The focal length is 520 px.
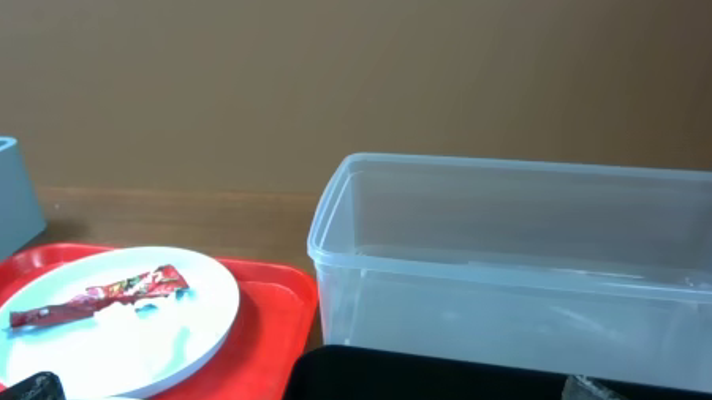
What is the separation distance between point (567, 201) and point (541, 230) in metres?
0.03

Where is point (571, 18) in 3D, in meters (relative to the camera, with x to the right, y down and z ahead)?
(0.216, -0.183, 0.538)

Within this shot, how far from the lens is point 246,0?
548 mm

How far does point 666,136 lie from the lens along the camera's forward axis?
58.4cm

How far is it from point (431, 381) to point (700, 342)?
0.15 meters

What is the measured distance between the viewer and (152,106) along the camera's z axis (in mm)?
604

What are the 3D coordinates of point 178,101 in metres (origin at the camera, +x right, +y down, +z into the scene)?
(-0.213, -0.117, 0.599)

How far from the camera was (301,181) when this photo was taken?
63.4cm

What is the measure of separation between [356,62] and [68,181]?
1.348 feet

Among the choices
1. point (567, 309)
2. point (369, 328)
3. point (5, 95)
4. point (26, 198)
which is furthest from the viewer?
point (5, 95)

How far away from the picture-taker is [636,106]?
572 mm

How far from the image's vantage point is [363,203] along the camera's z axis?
0.46 metres

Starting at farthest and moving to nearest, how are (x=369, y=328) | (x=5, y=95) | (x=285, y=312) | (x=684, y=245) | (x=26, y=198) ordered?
(x=5, y=95), (x=26, y=198), (x=684, y=245), (x=285, y=312), (x=369, y=328)

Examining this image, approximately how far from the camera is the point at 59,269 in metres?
0.42

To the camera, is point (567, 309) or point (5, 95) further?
point (5, 95)

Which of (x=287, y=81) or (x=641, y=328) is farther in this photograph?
(x=287, y=81)

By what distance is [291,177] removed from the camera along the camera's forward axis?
63.2cm

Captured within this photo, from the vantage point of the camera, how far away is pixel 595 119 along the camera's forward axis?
58.1 cm

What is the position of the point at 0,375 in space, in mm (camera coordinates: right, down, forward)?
(-236, 117, 318)

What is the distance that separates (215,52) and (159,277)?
0.27m

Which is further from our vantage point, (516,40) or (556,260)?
(516,40)

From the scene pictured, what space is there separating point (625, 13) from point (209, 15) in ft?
1.41

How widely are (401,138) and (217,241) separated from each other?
0.24 metres
